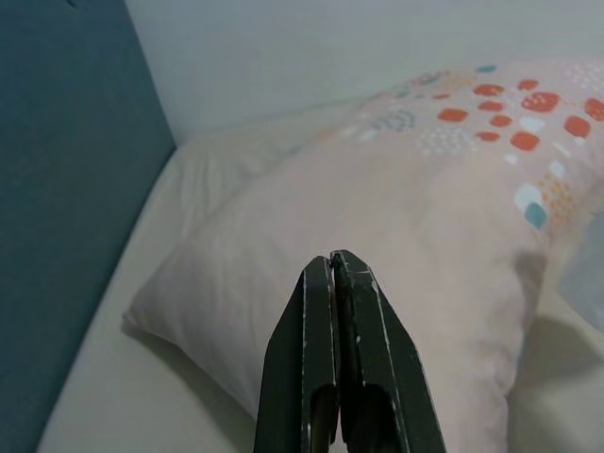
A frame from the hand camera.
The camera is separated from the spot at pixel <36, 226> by 40 centimeters.
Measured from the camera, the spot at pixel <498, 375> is 25 centimeters away.
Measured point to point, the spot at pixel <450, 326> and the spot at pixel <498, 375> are 4 centimeters apart.
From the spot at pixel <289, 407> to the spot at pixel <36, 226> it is 43 centimeters.
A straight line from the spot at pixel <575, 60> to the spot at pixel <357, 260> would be 55 centimeters long.
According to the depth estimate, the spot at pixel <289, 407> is 6 centimeters from the camera.
